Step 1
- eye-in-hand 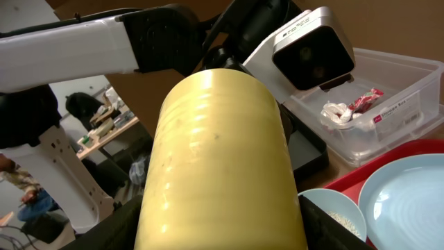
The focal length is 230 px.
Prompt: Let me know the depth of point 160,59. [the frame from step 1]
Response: 8.9 in

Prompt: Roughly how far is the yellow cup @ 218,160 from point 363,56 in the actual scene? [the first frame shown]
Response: 21.2 in

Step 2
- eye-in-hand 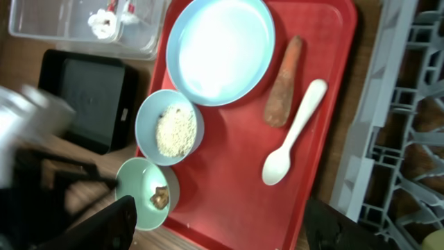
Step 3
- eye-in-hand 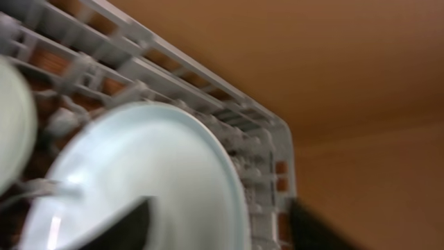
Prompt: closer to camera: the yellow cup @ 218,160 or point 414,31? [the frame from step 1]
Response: The yellow cup @ 218,160

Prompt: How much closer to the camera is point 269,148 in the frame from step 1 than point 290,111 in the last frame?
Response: 13.2 in

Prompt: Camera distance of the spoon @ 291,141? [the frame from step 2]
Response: 12.1 in

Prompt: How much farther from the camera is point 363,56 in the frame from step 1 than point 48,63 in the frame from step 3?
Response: 10.0 in

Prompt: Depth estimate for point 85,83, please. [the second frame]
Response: 19.6 in

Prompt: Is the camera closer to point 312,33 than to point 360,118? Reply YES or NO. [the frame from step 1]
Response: YES

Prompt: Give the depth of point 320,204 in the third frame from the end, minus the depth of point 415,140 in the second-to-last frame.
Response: 4.3 in

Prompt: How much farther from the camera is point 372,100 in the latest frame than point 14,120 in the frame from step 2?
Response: 8.4 in

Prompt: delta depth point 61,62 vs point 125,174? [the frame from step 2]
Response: 5.3 in

